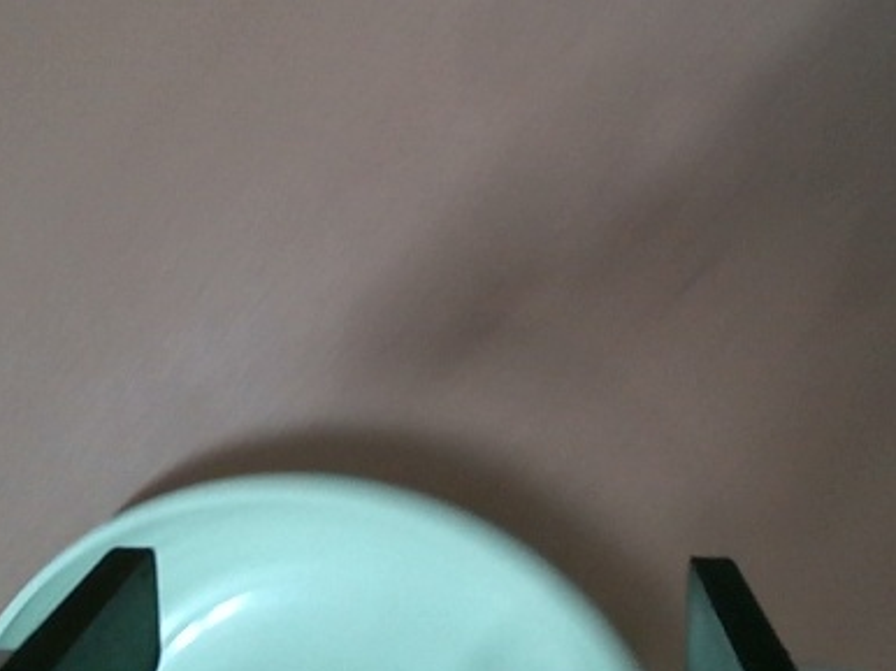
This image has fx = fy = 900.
| L/R offset from the jaws to the round mint-green plate at (372,658) (meters; use signs: + is right) | -0.020 |
| fingers to the round mint-green plate at (372,658) forward along the gripper's axis (meters) | 0.082 |
| the round mint-green plate at (372,658) height off gripper centerline, wrist view (meters; use signs: + is up) | -0.054 |
